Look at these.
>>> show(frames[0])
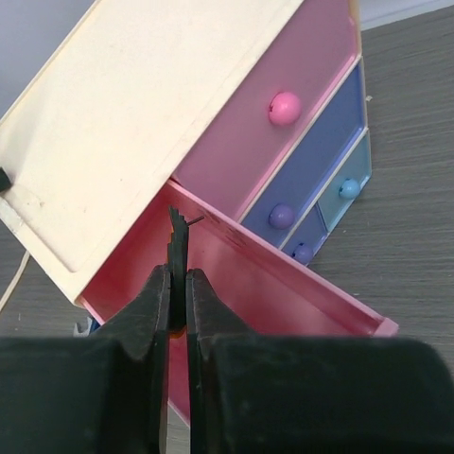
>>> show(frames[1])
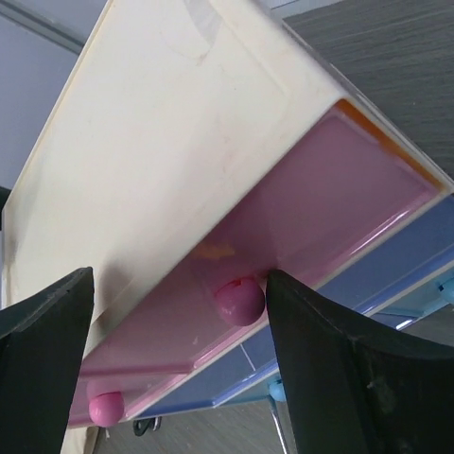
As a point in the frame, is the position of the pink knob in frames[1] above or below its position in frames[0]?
below
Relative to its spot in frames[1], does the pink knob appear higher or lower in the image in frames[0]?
higher
